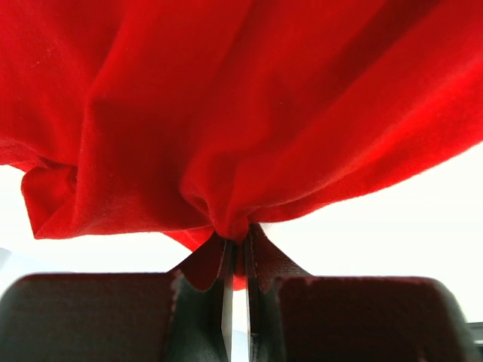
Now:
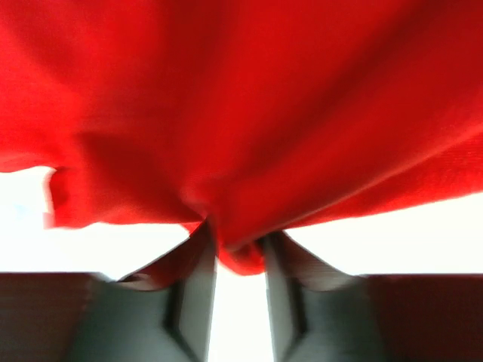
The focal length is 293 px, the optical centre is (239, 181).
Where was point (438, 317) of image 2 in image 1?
on the gripper
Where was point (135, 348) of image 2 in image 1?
on the gripper
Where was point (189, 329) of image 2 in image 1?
on the gripper
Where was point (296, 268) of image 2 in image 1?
on the gripper
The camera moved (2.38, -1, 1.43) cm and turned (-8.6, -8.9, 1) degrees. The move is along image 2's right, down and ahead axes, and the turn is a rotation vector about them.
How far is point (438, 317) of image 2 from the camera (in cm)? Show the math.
In image 1: it moves with the camera, so can't triangulate
Estimated depth ~ 2.9 cm
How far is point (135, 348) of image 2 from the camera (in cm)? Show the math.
In image 1: it moves with the camera, so can't triangulate
Estimated depth ~ 4.3 cm
